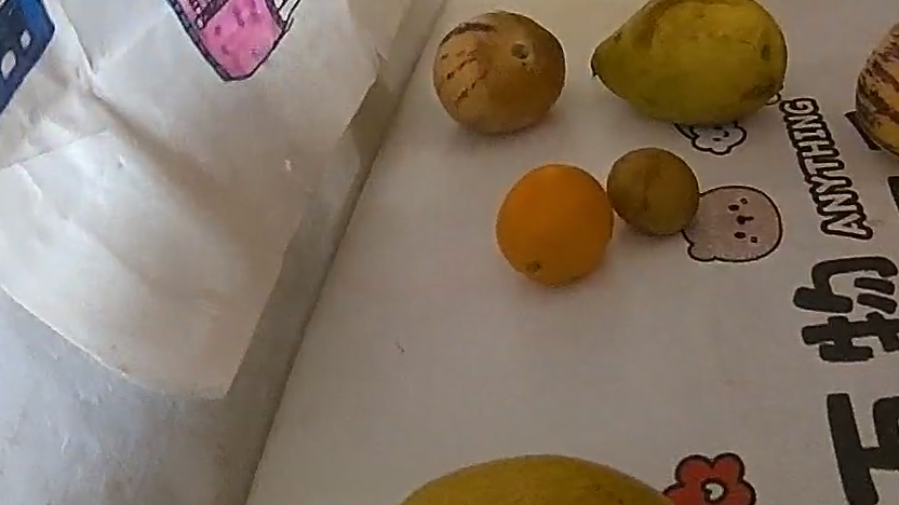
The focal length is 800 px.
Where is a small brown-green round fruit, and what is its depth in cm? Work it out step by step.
Location: (651, 192)
Opposite edges: (606, 192), (699, 192)
Size in the image = 699 − 606 = 93 px
True size ≈ 2.9 cm
Depth = focal length × true size / size in the image = 800 × 2.9 / 93 = 24.9 cm
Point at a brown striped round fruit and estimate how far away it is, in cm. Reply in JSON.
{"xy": [497, 71], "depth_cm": 28.4}
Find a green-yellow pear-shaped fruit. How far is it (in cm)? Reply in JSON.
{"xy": [693, 53], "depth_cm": 25.5}
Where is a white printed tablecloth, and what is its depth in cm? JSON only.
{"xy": [670, 345], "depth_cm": 21.7}
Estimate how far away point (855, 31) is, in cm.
32.9
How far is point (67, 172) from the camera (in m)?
0.143
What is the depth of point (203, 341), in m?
0.158
